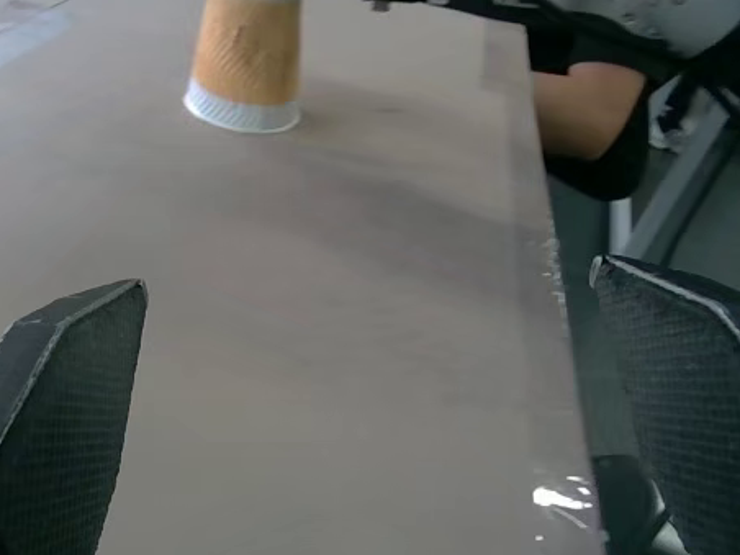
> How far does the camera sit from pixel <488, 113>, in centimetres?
I'd estimate 47.9 centimetres.
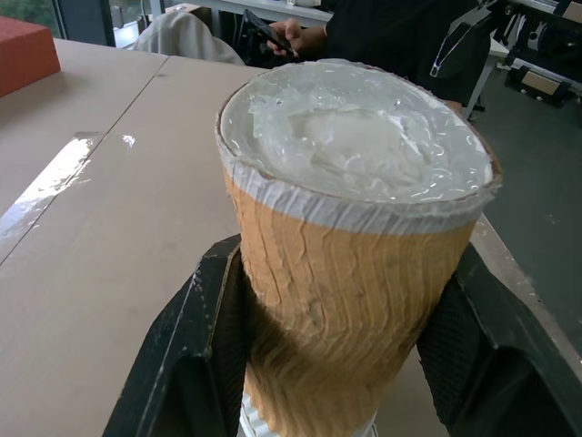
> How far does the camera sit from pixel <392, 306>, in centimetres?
I'd estimate 6.1 centimetres.
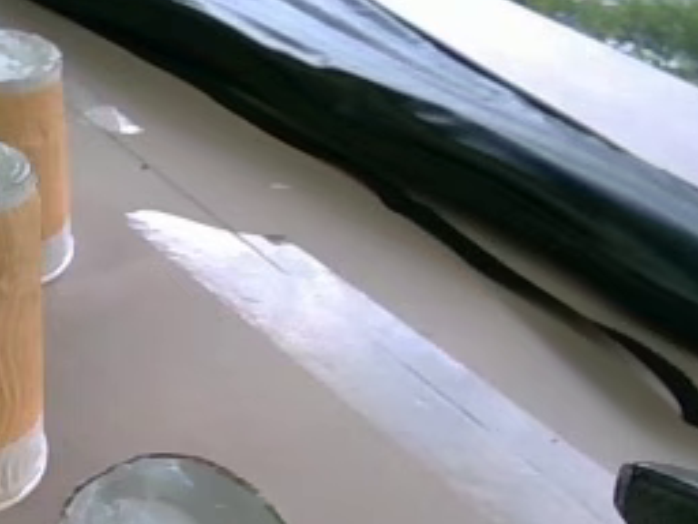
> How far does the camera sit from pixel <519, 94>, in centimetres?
I'd estimate 62.2 centimetres.
